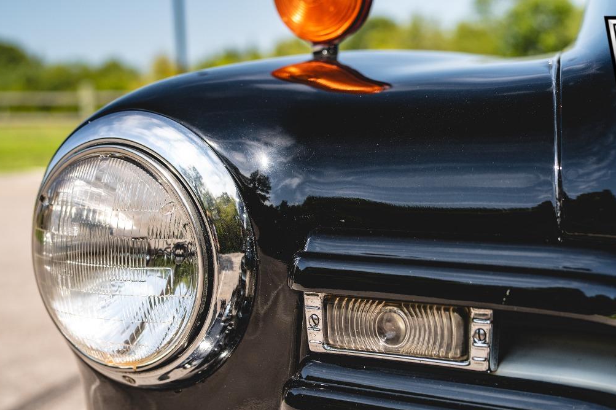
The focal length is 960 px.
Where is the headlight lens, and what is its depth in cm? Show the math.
Location: (118, 257)
Edge pixels: (95, 147), (144, 364)
Span in pixels = sqrt((144 - 95)^2 + (364 - 147)^2) = 222 px
Physical span ≈ 17.4 cm
Depth = focal length * physical span / span in pixels = 960 * 17.4 / 222 = 75.2 cm
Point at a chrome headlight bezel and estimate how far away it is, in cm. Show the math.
Location: (214, 235)
Edge pixels: (143, 113), (218, 363)
Span in pixels = sqrt((218 - 143)^2 + (363 - 113)^2) = 261 px
Physical span ≈ 20.2 cm
Depth = focal length * physical span / span in pixels = 960 * 20.2 / 261 = 74.3 cm
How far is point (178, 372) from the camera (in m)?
0.754
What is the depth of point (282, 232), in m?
0.736
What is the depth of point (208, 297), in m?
0.729
